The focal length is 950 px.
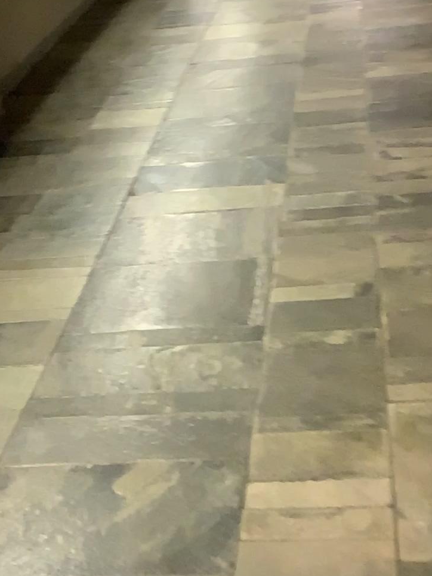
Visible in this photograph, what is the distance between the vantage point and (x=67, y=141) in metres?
3.99

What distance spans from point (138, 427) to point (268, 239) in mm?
924

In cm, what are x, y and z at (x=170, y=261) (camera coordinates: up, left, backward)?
(8, 14, -293)

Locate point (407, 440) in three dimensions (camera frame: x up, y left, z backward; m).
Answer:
(-0.33, -0.41, -2.07)

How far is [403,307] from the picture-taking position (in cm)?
253

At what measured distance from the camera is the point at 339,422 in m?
2.16

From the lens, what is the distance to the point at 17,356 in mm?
2592

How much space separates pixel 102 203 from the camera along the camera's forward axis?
338cm

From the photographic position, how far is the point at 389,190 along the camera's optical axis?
314cm

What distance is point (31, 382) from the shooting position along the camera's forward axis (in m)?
2.47

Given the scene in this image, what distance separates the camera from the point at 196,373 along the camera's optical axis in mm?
2402

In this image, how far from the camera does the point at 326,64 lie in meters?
4.37

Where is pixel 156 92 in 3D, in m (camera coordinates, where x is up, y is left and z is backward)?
(0.92, 0.28, -4.38)
